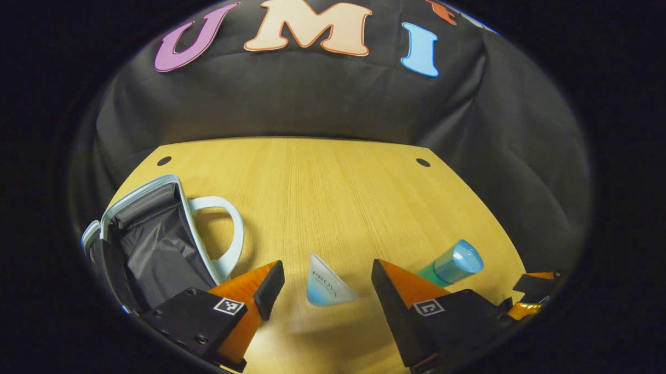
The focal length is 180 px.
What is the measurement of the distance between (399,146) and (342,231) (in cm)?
46.8

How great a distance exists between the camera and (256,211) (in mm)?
271

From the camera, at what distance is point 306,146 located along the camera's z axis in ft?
1.567

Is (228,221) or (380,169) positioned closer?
(228,221)

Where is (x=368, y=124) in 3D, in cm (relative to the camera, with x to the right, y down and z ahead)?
(11.1, -22.1, 50.3)

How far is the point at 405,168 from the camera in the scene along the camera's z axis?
0.466m

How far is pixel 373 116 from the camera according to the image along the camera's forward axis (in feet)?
1.590

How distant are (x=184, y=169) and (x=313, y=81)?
1.382 feet

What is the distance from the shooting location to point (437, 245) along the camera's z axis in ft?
0.864

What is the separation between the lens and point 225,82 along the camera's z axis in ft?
1.058

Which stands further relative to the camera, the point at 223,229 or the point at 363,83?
the point at 363,83

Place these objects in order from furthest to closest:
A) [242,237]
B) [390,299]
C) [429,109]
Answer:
[429,109], [242,237], [390,299]

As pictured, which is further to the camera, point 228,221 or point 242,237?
point 228,221

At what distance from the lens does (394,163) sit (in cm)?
47.9

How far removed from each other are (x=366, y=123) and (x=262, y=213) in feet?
1.372

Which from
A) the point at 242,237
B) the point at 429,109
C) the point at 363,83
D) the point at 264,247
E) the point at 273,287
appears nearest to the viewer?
the point at 273,287

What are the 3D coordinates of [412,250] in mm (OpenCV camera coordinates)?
(131, 118, 251)

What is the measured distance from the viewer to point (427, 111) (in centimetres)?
48.8

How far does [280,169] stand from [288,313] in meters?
0.319

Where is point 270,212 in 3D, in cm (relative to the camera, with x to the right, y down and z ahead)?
(-10.3, 4.8, 27.5)

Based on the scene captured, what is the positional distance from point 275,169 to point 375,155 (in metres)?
0.289

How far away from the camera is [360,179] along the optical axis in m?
0.387

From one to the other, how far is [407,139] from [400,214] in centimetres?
38.3
